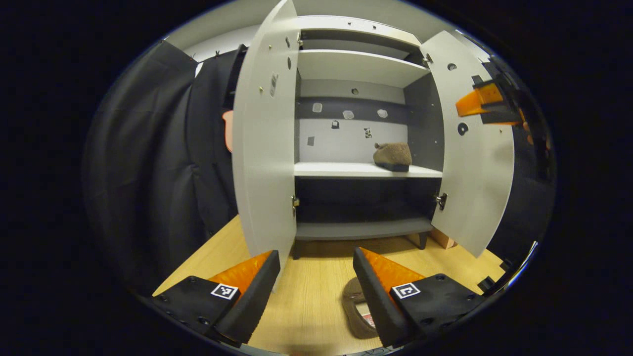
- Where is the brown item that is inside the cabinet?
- On a white shelf, towards the right
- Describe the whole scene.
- A white and grey cabinet stands with both doors open on a light wood surface, seen through a round wide-angle lens. A brown item sits on one of its shelves, and another brownish item lies in front of the cabinet. Black and orange gripper fingers reach in from the bottom, and dark cloth hangs on the left.
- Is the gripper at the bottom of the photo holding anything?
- No, its two fingers are open with nothing held between them.
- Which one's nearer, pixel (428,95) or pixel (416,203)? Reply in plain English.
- When pixel (428,95) and pixel (416,203) are compared by distance to the camera, the closer is pixel (428,95).
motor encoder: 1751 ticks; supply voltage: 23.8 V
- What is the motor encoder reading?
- The motor encoder reads 1751 ticks.
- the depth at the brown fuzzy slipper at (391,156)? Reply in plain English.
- The distance from the camera to the brown fuzzy slipper at (391,156) comes out to 40.7 centimetres.
